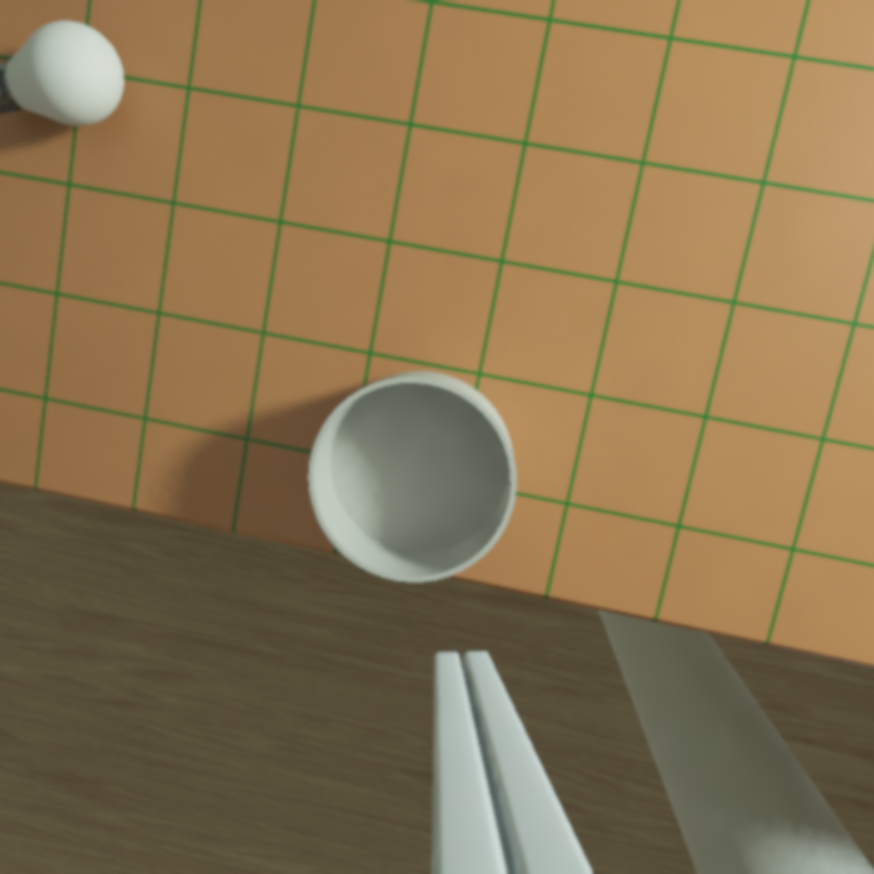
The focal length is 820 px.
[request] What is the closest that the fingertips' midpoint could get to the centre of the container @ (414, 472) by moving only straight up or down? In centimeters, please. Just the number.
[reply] 1.9
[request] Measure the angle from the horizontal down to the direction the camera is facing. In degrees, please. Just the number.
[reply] 81
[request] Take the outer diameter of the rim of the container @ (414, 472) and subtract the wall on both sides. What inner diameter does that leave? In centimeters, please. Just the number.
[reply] 5.8
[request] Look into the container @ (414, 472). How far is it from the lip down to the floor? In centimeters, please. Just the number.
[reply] 2.5
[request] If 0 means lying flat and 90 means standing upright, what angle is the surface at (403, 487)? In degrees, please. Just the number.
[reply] 0
